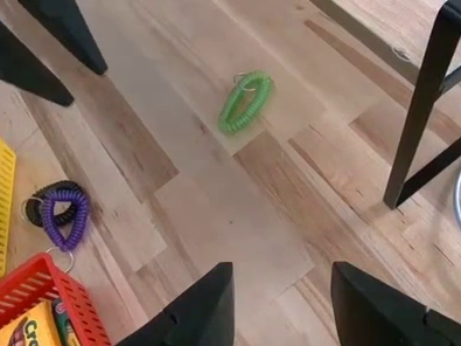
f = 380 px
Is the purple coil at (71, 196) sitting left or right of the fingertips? My answer: left.
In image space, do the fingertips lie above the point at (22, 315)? Yes.
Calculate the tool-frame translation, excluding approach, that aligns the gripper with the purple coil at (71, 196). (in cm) The gripper should go 17.0cm left and 4.9cm down.
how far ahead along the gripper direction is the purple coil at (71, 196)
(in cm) The purple coil at (71, 196) is 21.7cm ahead.
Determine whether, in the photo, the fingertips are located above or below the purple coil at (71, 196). In the photo, the fingertips are below the purple coil at (71, 196).
